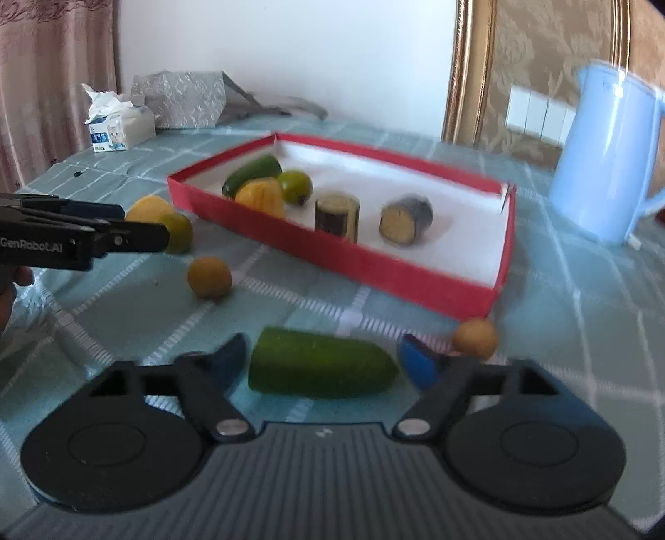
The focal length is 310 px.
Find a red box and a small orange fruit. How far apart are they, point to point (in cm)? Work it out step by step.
Red box: at (420, 283), depth: about 18.2 cm
Small orange fruit: at (209, 277), depth: about 19.2 cm
Gap in the image plane: about 13.3 cm
Depth gap = 19.2 - 18.2 = 1.0 cm
Distance = sqrt(gap in the image plane^2 + depth gap^2) = sqrt(13.3^2 + 1.0^2) = 13.3 cm
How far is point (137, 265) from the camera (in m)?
0.23
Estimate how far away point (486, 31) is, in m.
0.42
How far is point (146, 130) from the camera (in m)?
0.53
